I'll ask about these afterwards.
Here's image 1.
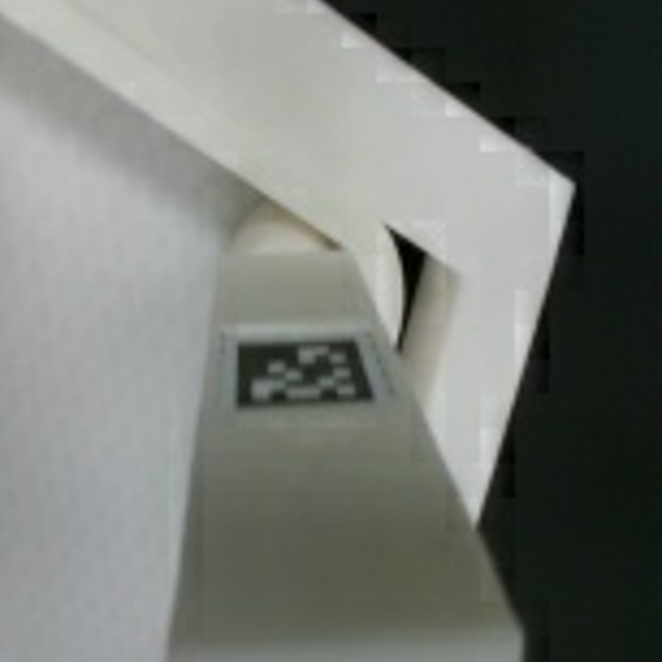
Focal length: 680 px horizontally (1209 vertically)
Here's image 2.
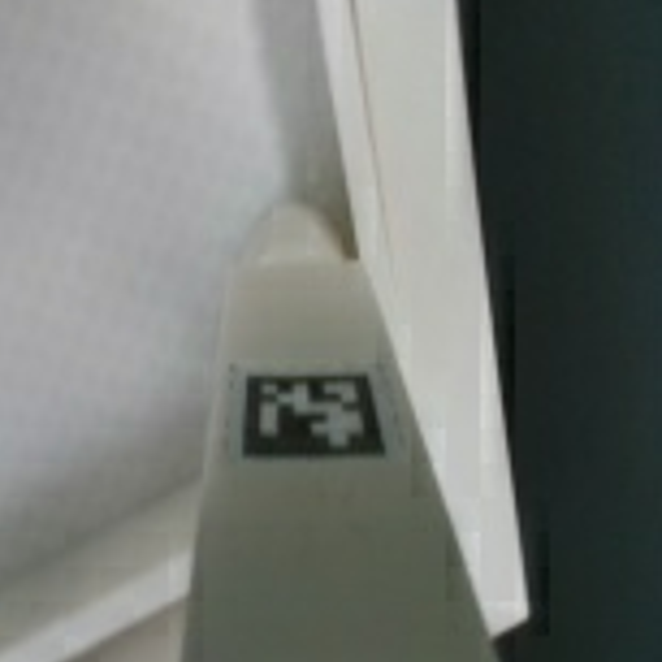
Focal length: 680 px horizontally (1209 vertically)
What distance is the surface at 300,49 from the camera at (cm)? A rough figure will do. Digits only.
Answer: 18
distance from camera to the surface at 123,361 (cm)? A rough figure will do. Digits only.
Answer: 19
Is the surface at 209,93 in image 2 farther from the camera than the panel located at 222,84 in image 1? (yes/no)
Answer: Yes
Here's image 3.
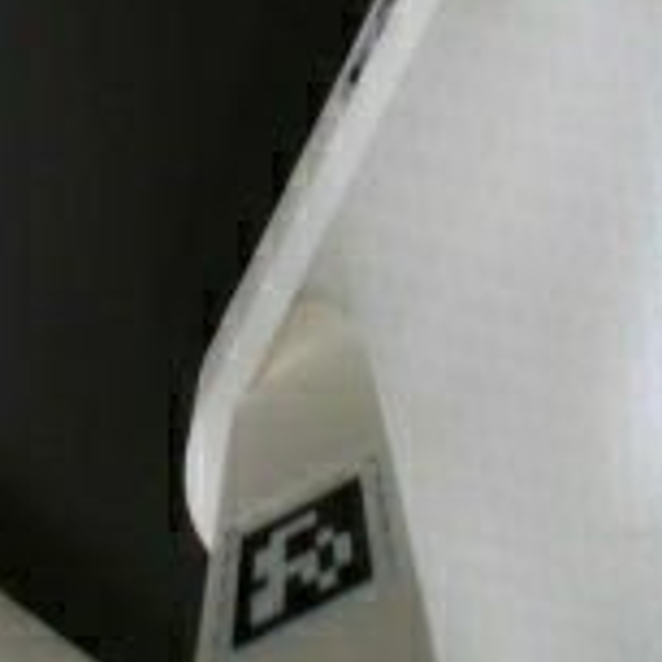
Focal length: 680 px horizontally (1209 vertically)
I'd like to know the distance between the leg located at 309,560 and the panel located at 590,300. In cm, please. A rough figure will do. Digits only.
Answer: 11
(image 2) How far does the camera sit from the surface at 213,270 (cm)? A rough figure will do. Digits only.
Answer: 19
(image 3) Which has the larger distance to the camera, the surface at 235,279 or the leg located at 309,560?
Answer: surface at 235,279
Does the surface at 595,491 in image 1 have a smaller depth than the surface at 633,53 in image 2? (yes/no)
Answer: No
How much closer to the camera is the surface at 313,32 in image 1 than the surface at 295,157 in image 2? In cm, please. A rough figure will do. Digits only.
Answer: 3
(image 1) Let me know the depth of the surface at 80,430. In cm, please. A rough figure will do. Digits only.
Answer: 19
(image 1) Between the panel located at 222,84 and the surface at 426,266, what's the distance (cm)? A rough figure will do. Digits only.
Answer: 6
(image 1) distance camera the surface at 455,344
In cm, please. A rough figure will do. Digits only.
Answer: 17
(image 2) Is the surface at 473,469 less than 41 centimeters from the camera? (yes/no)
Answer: Yes
